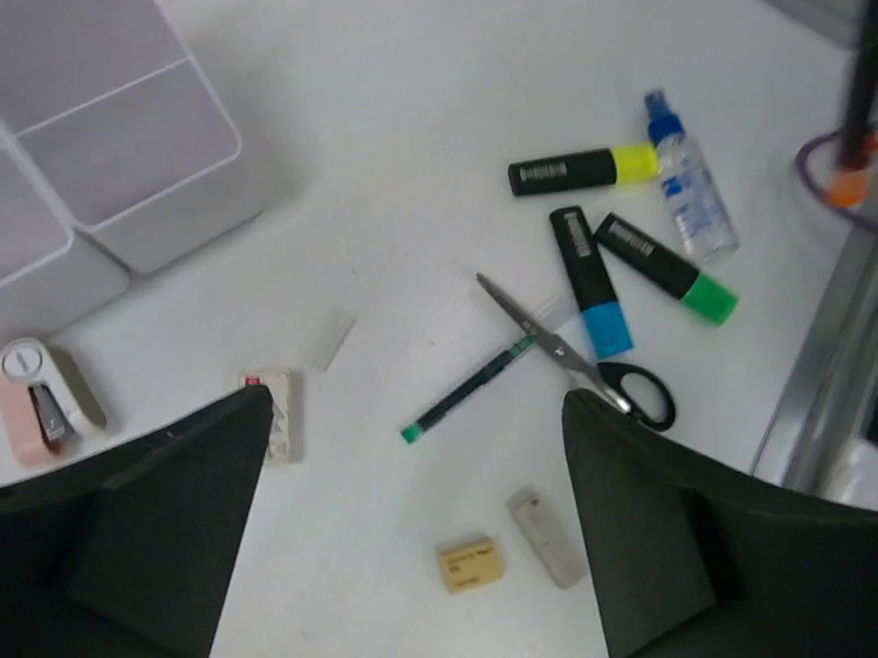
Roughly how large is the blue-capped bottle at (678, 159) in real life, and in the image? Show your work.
True size ≈ 12.8 cm
Endpoints: (653, 90), (715, 256)
Size in the image = √((715 - 653)² + (256 - 90)²) = 177 px
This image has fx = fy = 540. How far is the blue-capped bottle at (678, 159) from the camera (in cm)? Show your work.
Depth = focal length · true size / size in the image = 540 · 12.8 / 177 = 39.1 cm
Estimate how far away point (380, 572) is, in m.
0.307
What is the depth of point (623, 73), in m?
0.404
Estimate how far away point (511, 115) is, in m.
0.385
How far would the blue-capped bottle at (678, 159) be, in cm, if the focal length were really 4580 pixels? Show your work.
Depth = focal length · true size / size in the image = 4580 · 12.8 / 177 = 331.2 cm
